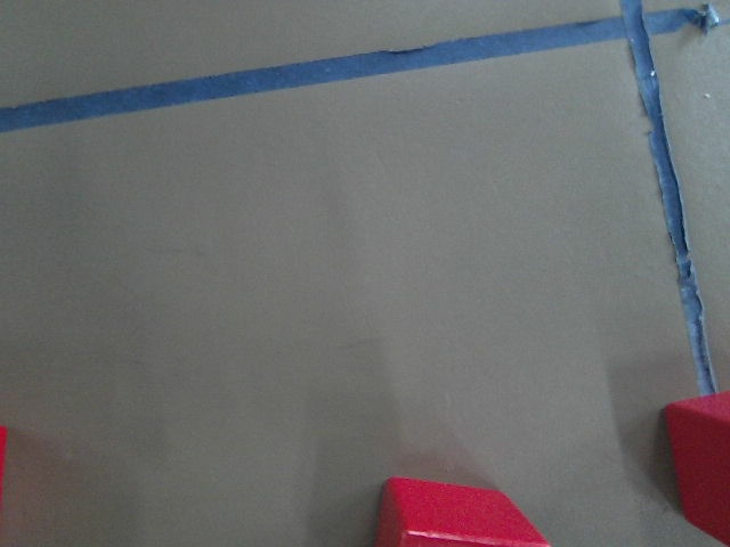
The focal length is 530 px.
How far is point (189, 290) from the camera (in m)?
0.215
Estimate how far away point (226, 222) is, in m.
0.217
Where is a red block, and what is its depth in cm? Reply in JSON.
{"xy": [698, 422], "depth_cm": 20.5}
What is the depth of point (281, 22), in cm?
22.3
